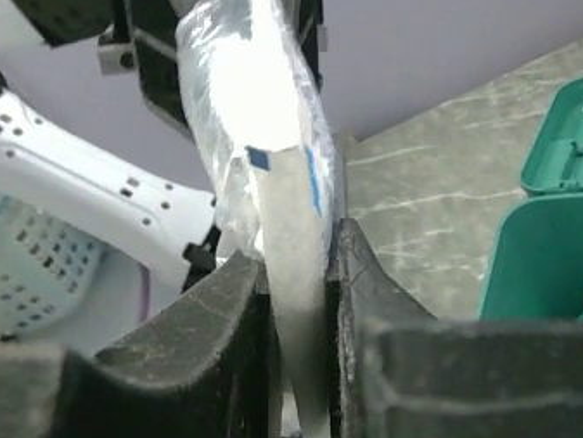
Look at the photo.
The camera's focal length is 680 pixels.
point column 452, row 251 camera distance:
583mm
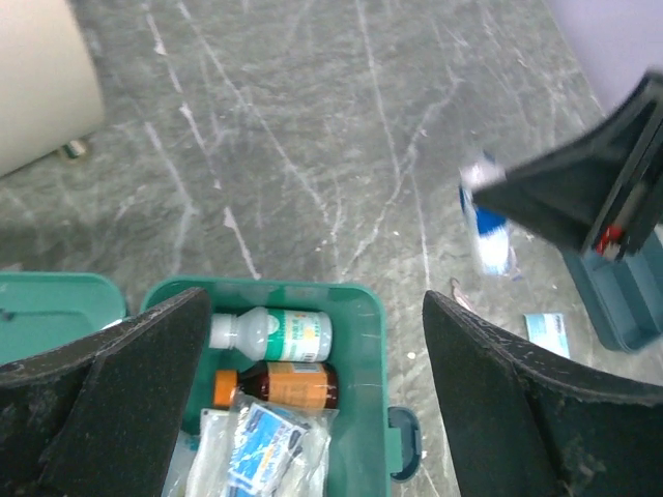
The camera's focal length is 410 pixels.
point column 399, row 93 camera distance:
499mm
